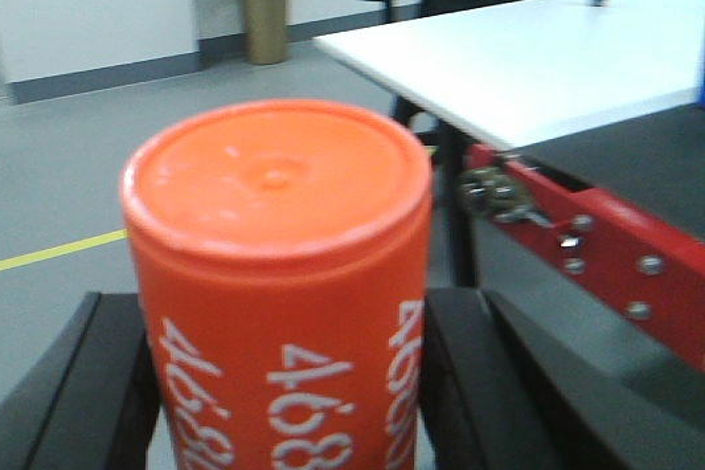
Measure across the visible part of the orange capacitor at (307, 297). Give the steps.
True span ~ 3.8 cm
Opposite edges: (140, 297), (423, 297)
Span in pixels = 423 - 140 = 283 px
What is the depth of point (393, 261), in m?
0.081
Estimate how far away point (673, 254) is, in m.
0.588
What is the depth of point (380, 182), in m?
0.086
